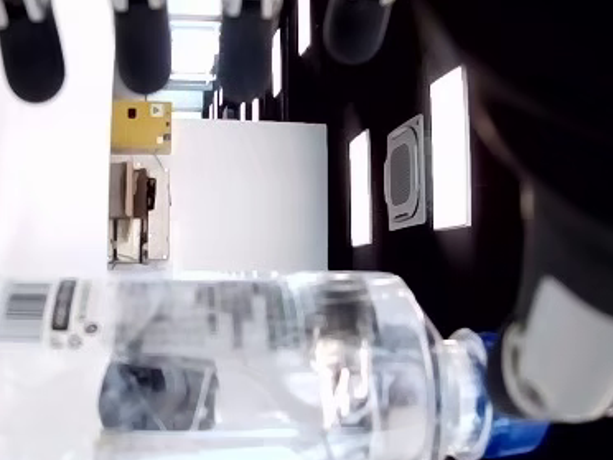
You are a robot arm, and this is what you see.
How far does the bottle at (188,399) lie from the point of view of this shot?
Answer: 13.5cm
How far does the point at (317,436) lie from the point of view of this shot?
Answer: 13.9cm
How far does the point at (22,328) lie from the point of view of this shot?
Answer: 13.5cm
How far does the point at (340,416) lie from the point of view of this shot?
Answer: 14.1cm
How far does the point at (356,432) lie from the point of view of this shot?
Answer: 14.1cm
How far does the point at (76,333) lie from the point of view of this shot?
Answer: 13.7cm
